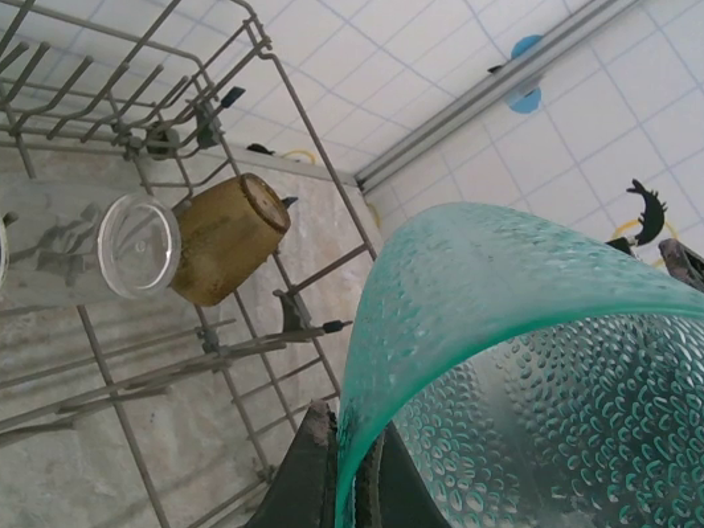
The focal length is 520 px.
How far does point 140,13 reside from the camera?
16.13 inches

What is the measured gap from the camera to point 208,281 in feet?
1.133

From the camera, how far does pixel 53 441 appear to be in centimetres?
30.5

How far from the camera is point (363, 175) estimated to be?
0.859m

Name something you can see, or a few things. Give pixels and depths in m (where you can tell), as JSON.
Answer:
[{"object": "clear glass", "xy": [136, 245]}, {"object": "amber tumbler", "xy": [228, 238], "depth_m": 0.335}]

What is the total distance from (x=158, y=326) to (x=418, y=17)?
42.2 centimetres

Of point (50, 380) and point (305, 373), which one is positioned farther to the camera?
point (305, 373)

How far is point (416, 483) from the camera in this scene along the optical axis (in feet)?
0.216

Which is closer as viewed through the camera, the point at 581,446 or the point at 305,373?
the point at 581,446

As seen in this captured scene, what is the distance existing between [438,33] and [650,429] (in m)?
0.557

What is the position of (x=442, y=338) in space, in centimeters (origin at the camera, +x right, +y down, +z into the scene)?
(1.5, 1.2, 8.6)

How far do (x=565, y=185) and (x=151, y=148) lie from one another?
0.544 metres

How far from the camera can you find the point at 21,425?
0.971 feet

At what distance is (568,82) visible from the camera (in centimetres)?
71.2

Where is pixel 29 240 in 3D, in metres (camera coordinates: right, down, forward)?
(-0.174, -0.013, 0.273)

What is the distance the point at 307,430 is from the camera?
80 mm

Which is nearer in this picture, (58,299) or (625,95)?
(58,299)

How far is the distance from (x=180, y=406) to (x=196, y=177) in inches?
9.40
